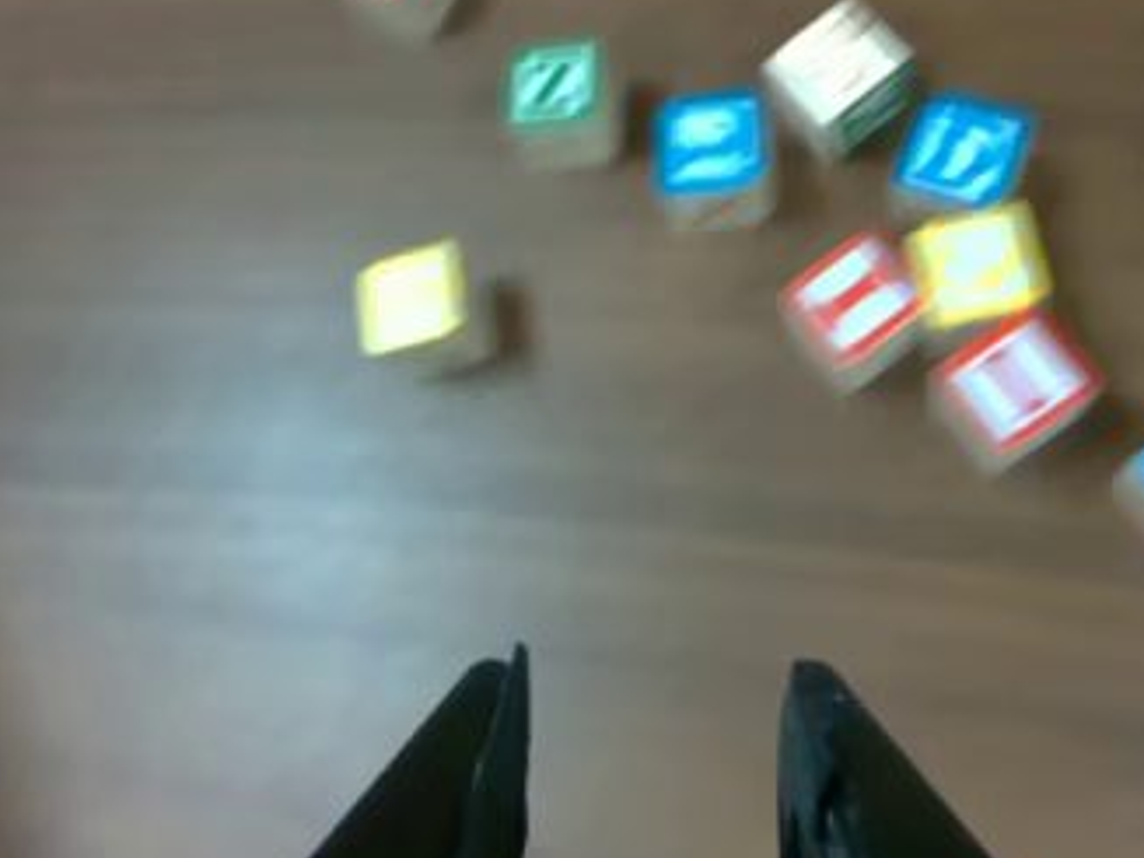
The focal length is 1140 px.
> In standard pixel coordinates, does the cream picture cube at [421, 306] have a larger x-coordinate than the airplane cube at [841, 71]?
no
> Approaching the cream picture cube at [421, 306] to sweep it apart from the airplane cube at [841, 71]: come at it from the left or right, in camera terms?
right
